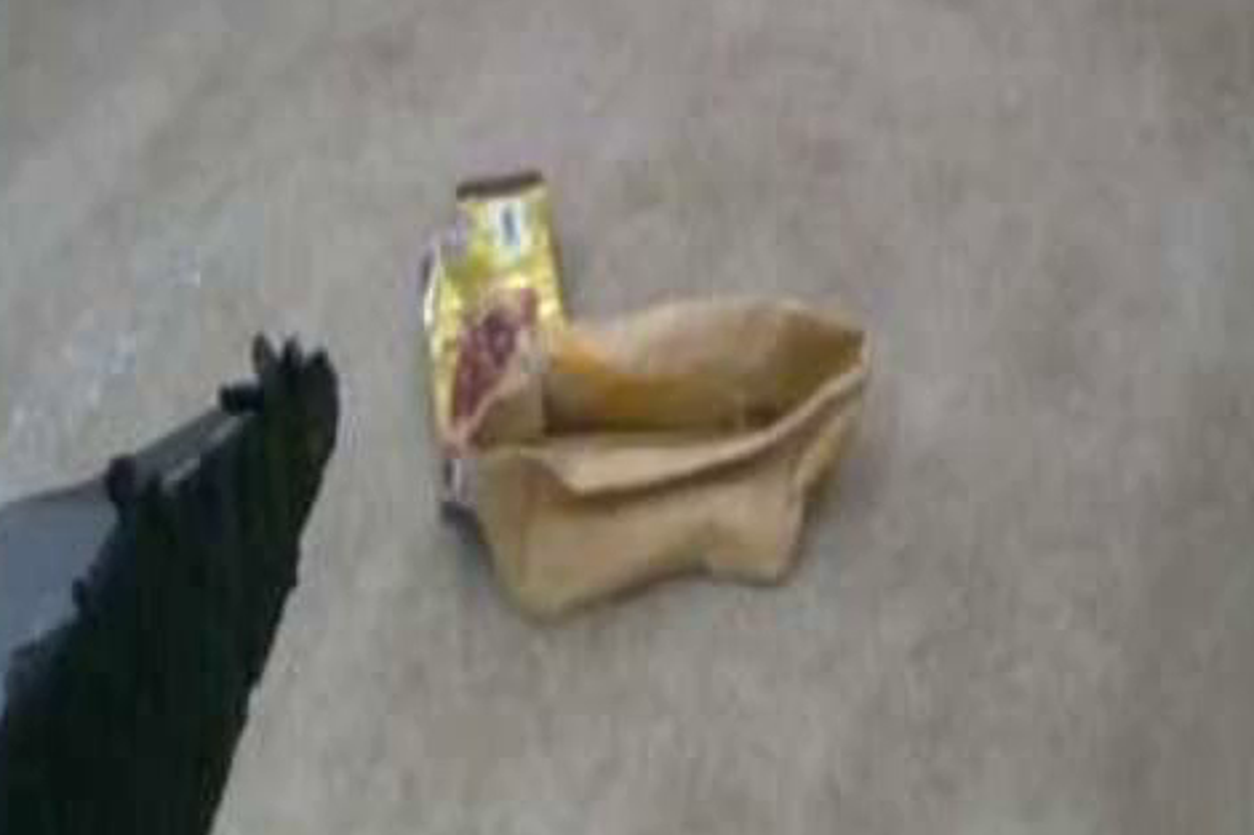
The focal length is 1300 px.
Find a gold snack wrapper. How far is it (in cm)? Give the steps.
Pixel: (486, 270)
Edges: (425, 319), (561, 306)
Apparent size = sqrt((561 - 425)^2 + (319 - 306)^2) = 137 px
True size: about 7.2 cm
Distance = focal length * true size / apparent size = 1300 * 7.2 / 137 = 68.3 cm
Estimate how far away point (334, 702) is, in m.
0.559
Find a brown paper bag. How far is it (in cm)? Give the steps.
Pixel: (665, 438)
Edges: (461, 484), (854, 421)
Apparent size = sqrt((854 - 461)^2 + (484 - 421)^2) = 398 px
True size: about 17.6 cm
Distance = focal length * true size / apparent size = 1300 * 17.6 / 398 = 57.5 cm
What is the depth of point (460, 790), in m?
0.529
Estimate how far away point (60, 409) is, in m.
0.691
